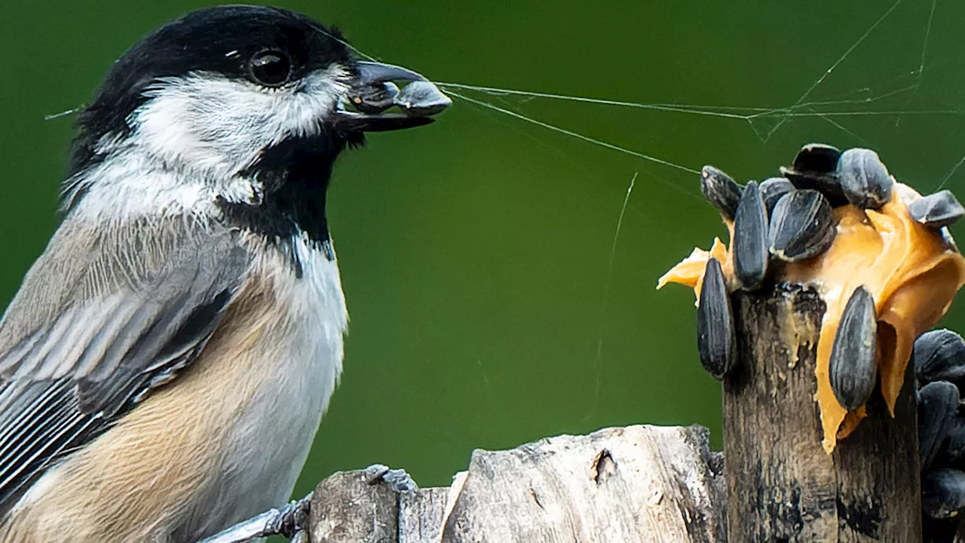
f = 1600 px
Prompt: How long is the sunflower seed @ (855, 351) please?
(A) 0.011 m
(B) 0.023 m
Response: A

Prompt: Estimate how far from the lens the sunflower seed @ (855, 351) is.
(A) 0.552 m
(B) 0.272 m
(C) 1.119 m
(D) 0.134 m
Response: D

